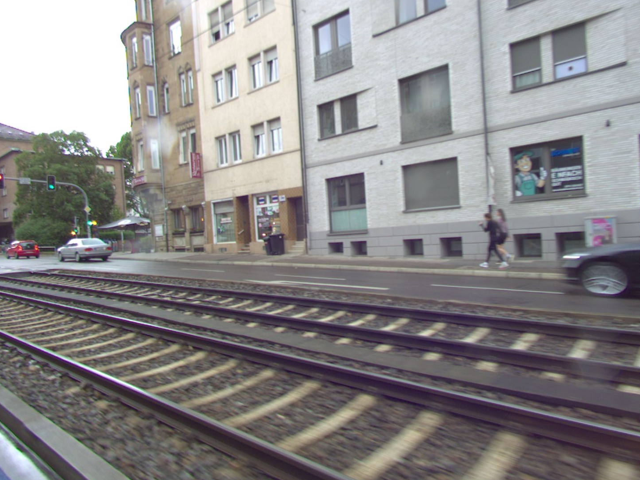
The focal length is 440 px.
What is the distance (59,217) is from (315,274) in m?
51.8

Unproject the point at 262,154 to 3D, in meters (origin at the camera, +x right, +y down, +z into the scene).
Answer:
(-3.03, -4.40, 23.57)

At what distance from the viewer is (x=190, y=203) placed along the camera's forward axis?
27925 mm

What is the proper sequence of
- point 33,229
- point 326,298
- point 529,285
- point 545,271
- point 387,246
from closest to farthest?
1. point 326,298
2. point 529,285
3. point 545,271
4. point 387,246
5. point 33,229

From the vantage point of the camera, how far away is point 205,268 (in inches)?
764

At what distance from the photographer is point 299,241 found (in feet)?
73.7

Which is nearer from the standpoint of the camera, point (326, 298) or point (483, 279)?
point (326, 298)

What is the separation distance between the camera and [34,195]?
55.7 m

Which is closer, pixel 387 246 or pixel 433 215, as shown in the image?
pixel 433 215

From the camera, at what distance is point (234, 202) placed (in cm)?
2507

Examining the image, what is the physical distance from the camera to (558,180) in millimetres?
14098

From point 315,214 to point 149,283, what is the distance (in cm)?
951

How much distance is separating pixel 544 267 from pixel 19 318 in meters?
13.4

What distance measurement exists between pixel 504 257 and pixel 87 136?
62.3m

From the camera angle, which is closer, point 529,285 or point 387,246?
point 529,285

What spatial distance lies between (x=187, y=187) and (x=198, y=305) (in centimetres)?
2077

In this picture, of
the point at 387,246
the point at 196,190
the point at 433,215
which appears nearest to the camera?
the point at 433,215

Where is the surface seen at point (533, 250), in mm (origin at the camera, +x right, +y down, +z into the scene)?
(7327, 331, 15094)

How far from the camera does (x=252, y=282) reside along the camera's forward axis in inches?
499

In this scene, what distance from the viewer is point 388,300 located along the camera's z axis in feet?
27.3

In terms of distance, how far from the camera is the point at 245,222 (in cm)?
2539

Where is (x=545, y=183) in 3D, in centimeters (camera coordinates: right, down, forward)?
(735, -179, 1432)

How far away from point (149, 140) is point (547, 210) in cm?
2508
